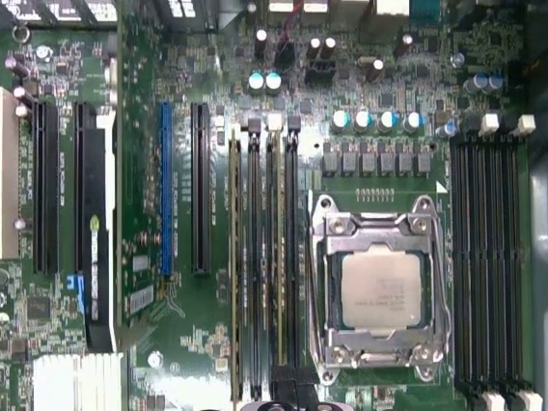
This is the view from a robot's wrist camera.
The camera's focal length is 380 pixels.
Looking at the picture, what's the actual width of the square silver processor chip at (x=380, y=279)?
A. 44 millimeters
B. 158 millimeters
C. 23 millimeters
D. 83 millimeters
A. 44 millimeters
